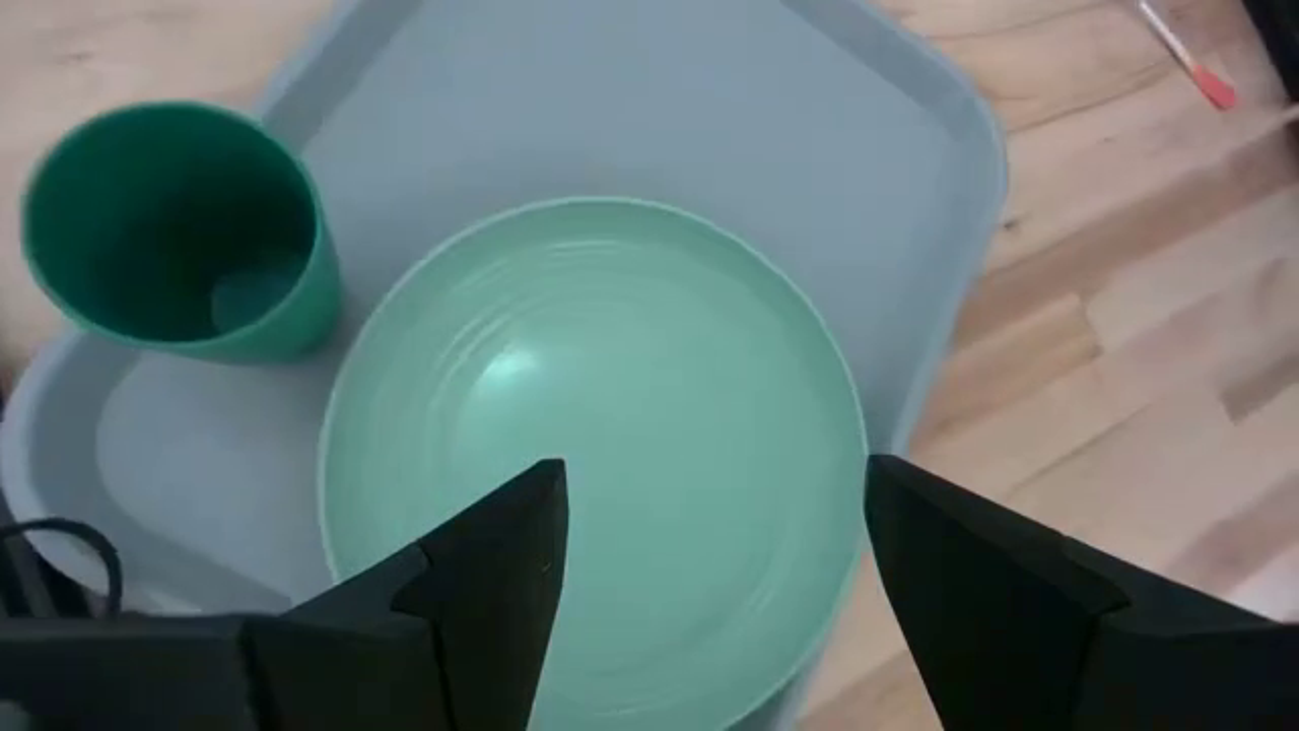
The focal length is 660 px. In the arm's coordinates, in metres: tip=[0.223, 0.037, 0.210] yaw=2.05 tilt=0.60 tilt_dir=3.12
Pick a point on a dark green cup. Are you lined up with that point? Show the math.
Dark green cup: pixel (177, 250)
Spot straight below the gripper: (534, 486)
Offset right in the picture ≈ -0.148 m
Offset up in the picture ≈ 0.092 m
Picture right, in the arm's axes = (cos(yaw), sin(yaw)) = (cos(2.05), sin(2.05)) = (-0.461, 0.887)
Picture up, in the arm's axes = (-sin(yaw), cos(yaw)) = (-0.887, -0.461)
Move = offset right × picture right + offset up × picture up = -0.148 × (-0.461, 0.887) + 0.092 × (-0.887, -0.461) = (-0.013, -0.174) m
Goal = tip + move = (0.223, 0.037) + (-0.013, -0.174) = (0.210, -0.137) m
Length of the move = √((-0.013)² + (-0.174)²) = 0.174 m
Lined up (within 0.02 m)? 0.174 ≥ 0.02, so no
